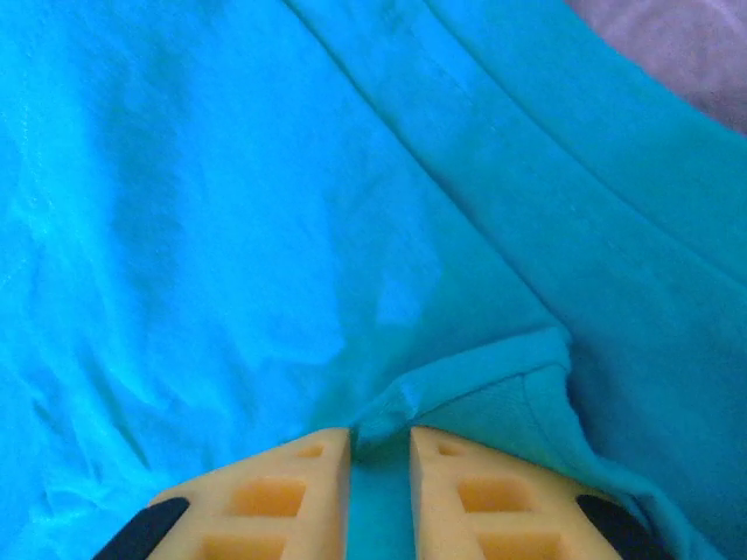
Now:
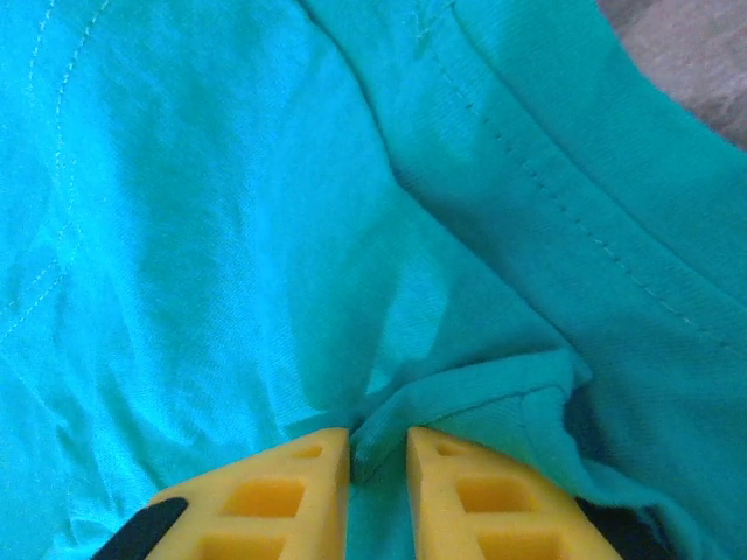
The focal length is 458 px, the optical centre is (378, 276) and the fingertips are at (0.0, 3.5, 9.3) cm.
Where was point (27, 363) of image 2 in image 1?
[2, 336]
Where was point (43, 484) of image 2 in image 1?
[19, 459]
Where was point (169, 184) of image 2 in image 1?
[138, 147]
